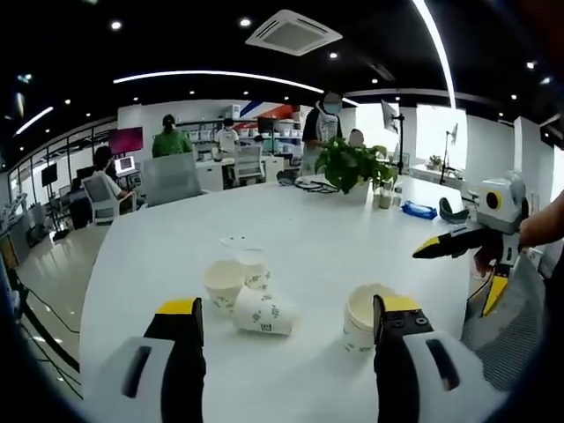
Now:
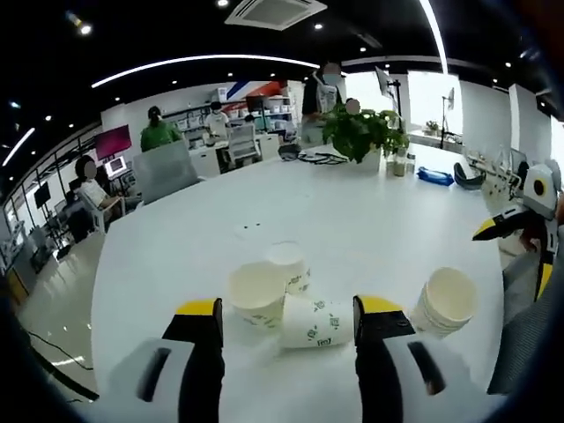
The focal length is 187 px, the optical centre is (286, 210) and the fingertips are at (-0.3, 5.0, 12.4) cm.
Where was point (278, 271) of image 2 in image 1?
[242, 269]
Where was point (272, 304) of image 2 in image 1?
[230, 289]
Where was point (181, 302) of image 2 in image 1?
[164, 301]
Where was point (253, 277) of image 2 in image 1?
[223, 270]
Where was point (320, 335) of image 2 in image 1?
[262, 320]
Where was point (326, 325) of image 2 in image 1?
[268, 313]
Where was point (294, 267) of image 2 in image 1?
[255, 268]
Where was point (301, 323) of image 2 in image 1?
[249, 308]
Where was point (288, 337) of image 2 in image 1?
[238, 316]
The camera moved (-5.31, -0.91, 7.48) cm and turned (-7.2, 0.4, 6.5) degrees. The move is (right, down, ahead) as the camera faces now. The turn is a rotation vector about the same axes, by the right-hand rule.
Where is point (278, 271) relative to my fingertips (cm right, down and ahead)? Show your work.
Match in image 1: (242, 269)
Lens distortion: too large to triangulate
Estimated depth ≈ 21.8 cm
Right of the camera ≈ -0.9 cm
Down from the camera ≈ 7.3 cm
Offset = (right, down, depth) - fingertips = (-0.9, 7.3, 21.8) - (-0.3, 5.0, 12.4) = (-0.6, 2.3, 9.4) cm
Between the fingers? no
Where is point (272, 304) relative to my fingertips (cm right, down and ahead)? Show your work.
Match in image 1: (230, 289)
Lens distortion: small
Corrected for the turn = (230, 289) rotated by (7.2, -0.4, -6.5) degrees = (239, 268)
Shift in y = 268 - 304 = -36 px
Pixels from centre = 268 - 210 = 58 px
Depth = (focal length · move down - pixels from centre · move ahead) / shift = (187 · (-0.91) - 58 · 7.48) / (-36) = (-170.17 - 433.84) / (-36) = -604.01 / (-36) = 16.8 cm
Right of the camera ≈ -1.4 cm
Down from the camera ≈ 9.3 cm
Offset = (right, down, depth) - fingertips = (-1.4, 9.3, 16.8) - (-0.3, 5.0, 12.4) = (-1.1, 4.3, 4.4) cm
Between the fingers? no
